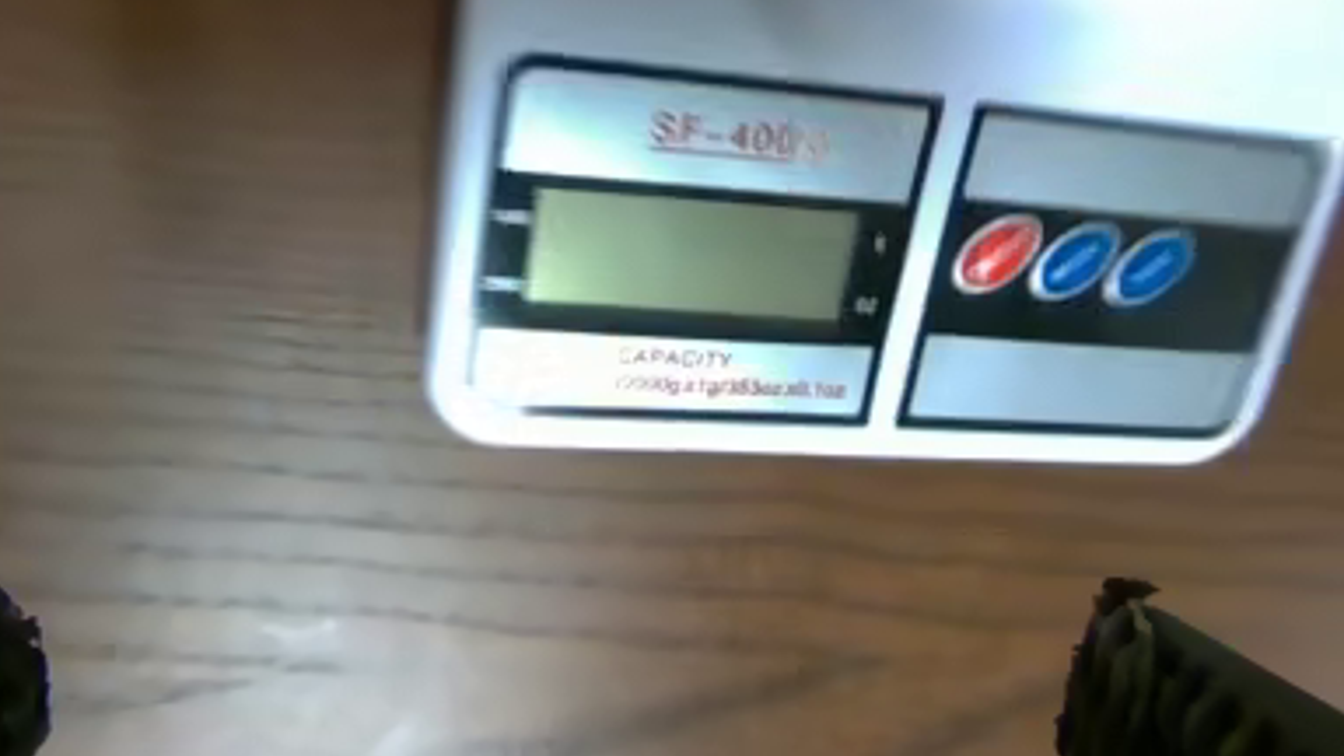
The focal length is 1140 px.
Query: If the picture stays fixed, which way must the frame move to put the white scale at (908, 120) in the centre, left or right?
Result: Right.
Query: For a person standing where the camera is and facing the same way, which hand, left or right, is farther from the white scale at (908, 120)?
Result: Left.
